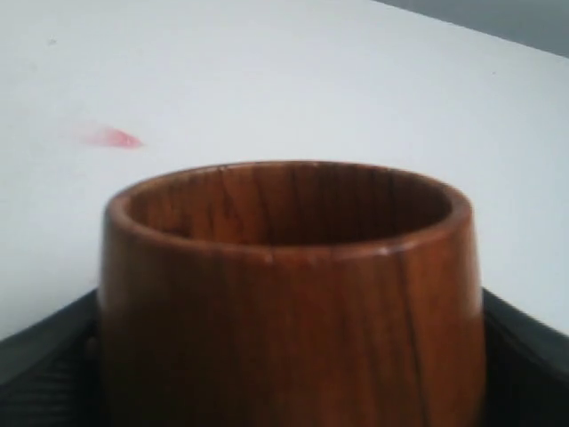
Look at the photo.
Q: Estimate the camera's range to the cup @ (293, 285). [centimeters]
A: 6.4 centimeters.
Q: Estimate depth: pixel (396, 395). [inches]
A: 2.7 inches.
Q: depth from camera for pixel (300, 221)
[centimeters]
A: 12.7 centimeters.
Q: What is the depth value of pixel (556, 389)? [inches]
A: 2.8 inches.
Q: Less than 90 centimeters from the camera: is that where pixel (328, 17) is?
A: Yes.
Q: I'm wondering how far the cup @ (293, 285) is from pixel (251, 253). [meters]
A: 0.008 meters.
